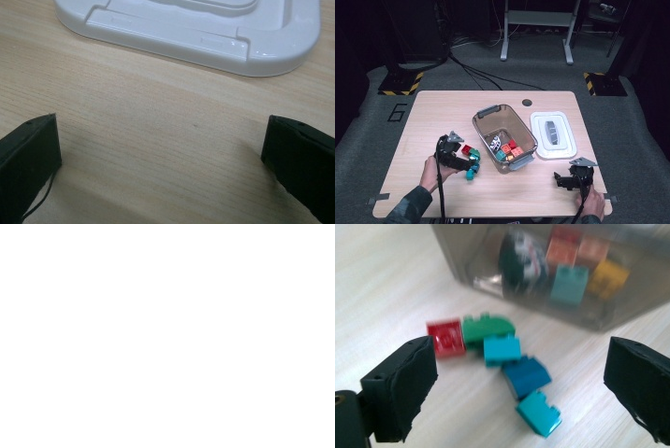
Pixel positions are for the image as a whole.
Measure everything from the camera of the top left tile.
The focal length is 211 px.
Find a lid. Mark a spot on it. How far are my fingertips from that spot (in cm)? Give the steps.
Where the fingertips would meet: pixel (158, 119), depth ≈ 11.2 cm
Lid: pixel (189, 24), depth ≈ 12.6 cm
Ahead = object depth - fingertip depth = 12.6 - 11.2 = 1.4 cm
Right of the fingertips ≈ 2.0 cm
Down from the fingertips ≈ -5.6 cm
Straight-line distance = sqrt(ahead^2 + right^2 + down^2) = sqrt(1.4^2 + 2.0^2 + (-5.6)^2) = 6.1 cm
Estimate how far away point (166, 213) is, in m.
0.086
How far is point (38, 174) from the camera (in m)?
0.068
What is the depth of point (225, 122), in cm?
10.4
